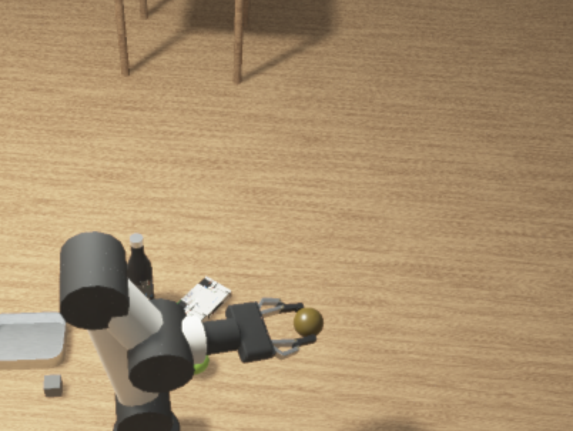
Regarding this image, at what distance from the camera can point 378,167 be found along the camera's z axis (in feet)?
7.406

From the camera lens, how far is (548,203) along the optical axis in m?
2.194

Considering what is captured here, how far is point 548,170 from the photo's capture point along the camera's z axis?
7.561ft

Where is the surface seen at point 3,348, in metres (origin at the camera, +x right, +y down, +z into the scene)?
(-0.658, 0.309, 1.670)

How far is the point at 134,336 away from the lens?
1.173 m

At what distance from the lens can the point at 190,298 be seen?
5.897 ft

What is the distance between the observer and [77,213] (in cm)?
201.9

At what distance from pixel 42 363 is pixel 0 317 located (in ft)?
0.564

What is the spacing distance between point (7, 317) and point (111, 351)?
0.587 meters

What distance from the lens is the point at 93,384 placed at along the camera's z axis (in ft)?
5.328

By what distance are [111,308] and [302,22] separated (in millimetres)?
1950

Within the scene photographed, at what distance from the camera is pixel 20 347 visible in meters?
1.677

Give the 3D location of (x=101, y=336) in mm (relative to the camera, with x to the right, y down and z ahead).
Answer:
(-308, 201, 1211)

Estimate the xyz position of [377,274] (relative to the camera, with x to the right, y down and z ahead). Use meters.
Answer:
(0.233, 0.155, 1.938)

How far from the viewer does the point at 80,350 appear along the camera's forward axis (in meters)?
1.689
